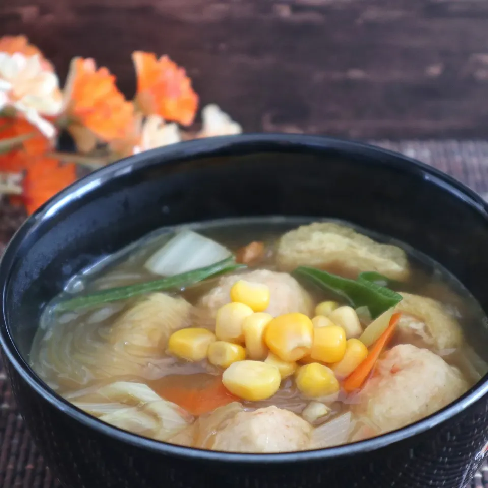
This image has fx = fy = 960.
What's the camera depth reading for the yellow corn kernel seen at (251,379)? Round it.
=> 19 cm
How long is it, the yellow corn kernel seen at (251,379)? Round it.
=> 1 cm
